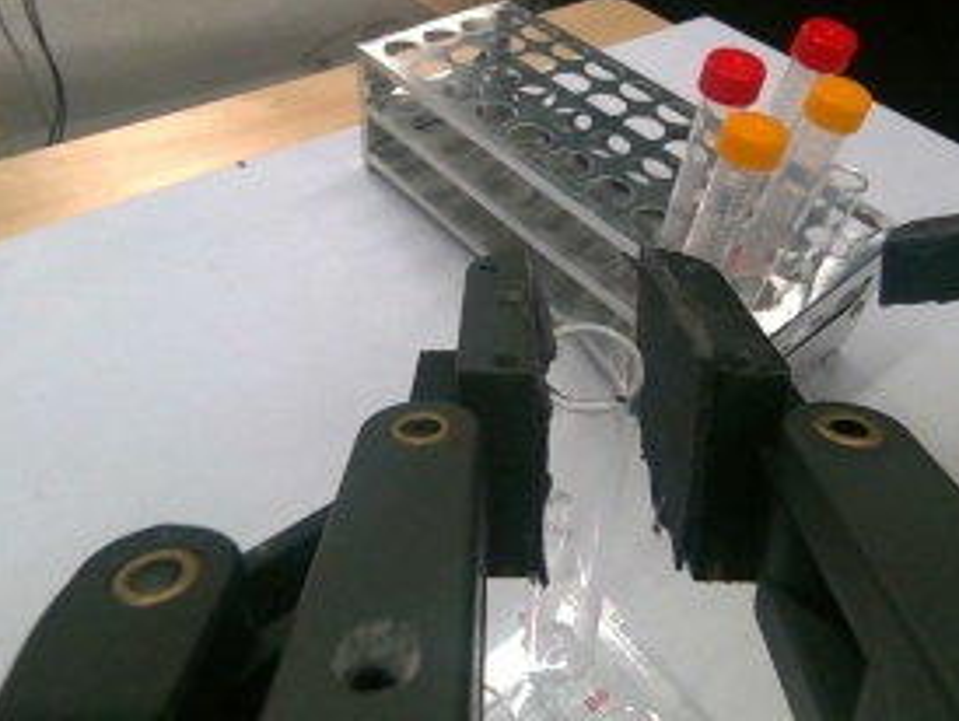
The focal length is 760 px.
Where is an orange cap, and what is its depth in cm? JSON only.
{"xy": [750, 138], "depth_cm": 23.6}
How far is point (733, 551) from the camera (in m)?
0.087
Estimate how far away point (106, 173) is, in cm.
43.2
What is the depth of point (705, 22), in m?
0.604
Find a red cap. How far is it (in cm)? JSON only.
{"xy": [733, 78], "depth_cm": 24.9}
